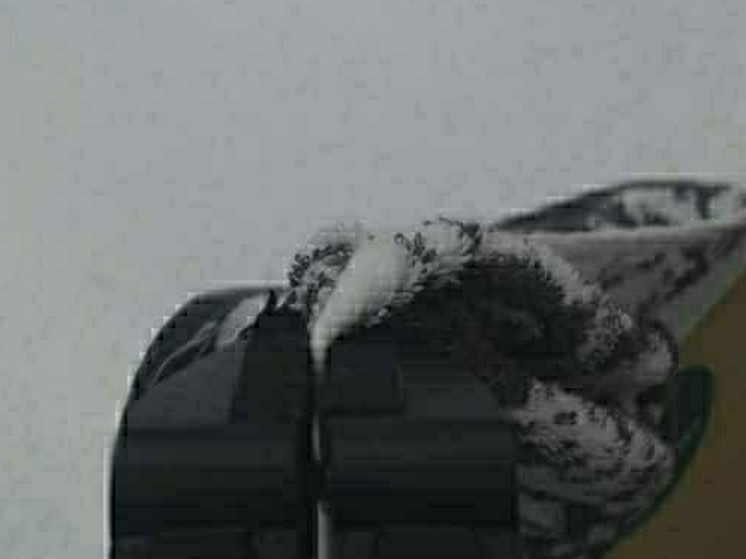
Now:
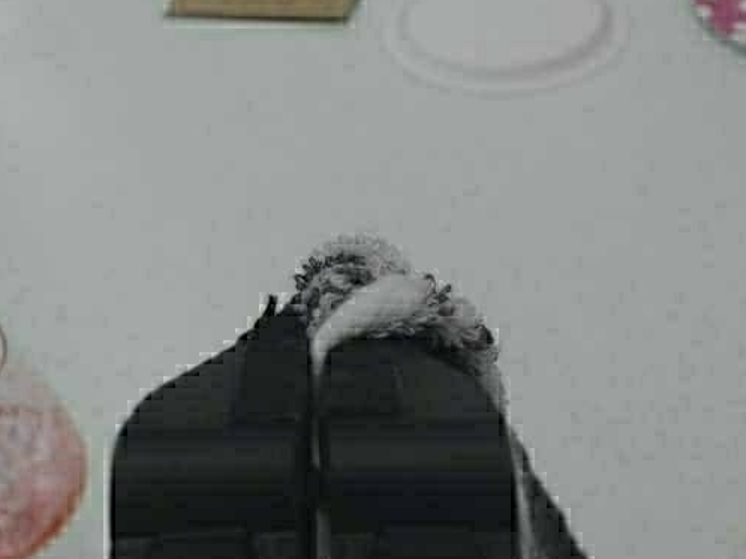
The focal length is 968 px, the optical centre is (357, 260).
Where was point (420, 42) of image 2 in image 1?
out of view
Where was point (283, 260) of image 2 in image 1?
[45, 85]
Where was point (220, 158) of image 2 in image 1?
out of view
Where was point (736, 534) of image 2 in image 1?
[657, 150]
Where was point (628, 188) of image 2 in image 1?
out of view
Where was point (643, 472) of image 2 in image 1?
[521, 130]
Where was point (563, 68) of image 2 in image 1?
out of view
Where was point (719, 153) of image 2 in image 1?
out of view
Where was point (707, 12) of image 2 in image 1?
out of view
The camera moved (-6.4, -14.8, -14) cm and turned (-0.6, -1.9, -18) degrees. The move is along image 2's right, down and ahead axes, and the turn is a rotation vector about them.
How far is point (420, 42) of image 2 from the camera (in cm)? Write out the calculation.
Match in image 1: out of view, so can't triangulate
Depth by eye ~ 85.4 cm
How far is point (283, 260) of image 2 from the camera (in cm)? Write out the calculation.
Match in image 1: (45, 85)
Lens distortion: small
With the camera's turn undone = (45, 85) rotated by (0.6, 1.9, 18) degrees = (149, -6)
Parallax in y = -6 - 260 = -266 px
Pixels from centre = -6 - 260 = -266 px
Depth = (focal length * move down - pixels from centre * move ahead) / parallax = (968 * (-14.8) - (-266) * (-14)) / (-266) = (-14326.4 - 3724) / (-266) = -18050.4 / (-266) = 67.9 cm
